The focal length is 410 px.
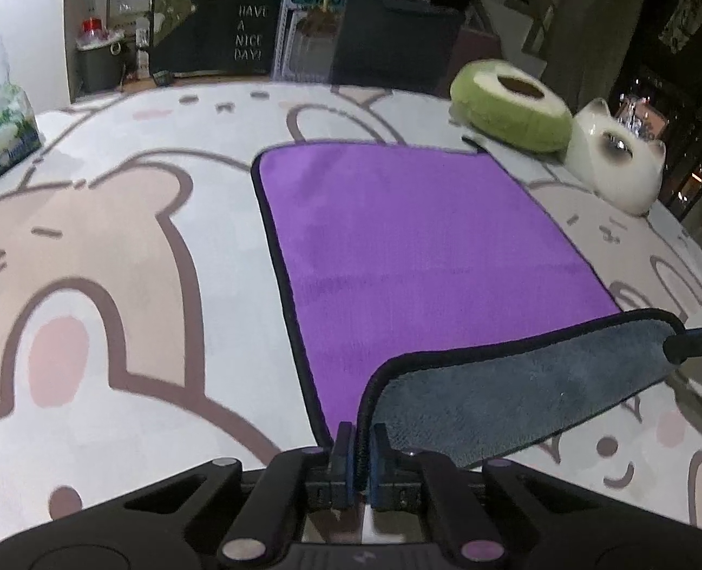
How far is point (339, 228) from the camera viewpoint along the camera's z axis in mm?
298

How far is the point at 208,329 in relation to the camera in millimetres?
223

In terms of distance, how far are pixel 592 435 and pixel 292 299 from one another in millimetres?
217

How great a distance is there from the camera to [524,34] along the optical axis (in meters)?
1.881

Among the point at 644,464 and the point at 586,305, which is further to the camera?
the point at 586,305

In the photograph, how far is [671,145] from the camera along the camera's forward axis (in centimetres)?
203.2

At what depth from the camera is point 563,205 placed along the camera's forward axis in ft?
1.420

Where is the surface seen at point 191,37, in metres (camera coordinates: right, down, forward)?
(-0.765, -1.228, 1.589)

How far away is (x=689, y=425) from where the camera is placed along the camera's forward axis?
0.803 feet

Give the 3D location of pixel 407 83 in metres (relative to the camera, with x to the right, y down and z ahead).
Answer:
(0.173, -0.656, 1.182)

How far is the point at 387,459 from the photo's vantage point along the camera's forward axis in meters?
0.106

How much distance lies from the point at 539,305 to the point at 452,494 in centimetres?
25.1

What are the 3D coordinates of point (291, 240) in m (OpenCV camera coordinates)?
(-0.041, -0.031, 0.279)

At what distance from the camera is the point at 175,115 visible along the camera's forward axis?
1.322 ft

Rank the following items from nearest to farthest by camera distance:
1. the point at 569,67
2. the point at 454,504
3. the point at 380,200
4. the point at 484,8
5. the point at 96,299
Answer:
the point at 454,504, the point at 96,299, the point at 380,200, the point at 484,8, the point at 569,67

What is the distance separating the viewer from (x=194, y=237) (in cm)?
27.3

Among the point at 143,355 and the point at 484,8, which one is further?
the point at 484,8

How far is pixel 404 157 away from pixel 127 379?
12.97 inches

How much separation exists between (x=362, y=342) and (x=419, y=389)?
0.053 metres

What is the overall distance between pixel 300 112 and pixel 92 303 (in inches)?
12.84

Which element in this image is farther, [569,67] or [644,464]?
[569,67]

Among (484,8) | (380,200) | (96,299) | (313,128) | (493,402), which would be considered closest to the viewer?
(493,402)

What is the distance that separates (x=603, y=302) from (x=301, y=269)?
268 mm
